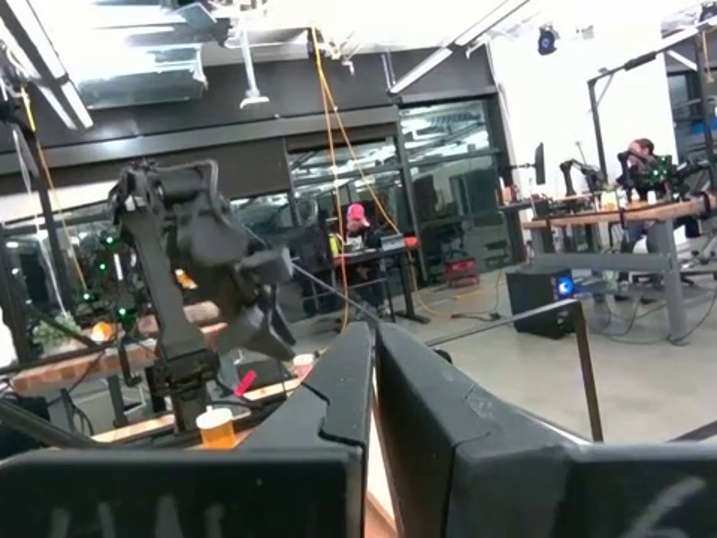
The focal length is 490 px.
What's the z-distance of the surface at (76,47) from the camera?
about 12.2 feet
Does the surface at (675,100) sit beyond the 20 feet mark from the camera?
no
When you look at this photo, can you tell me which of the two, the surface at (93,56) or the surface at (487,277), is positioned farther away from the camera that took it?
the surface at (487,277)
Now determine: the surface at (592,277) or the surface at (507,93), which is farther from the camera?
the surface at (507,93)
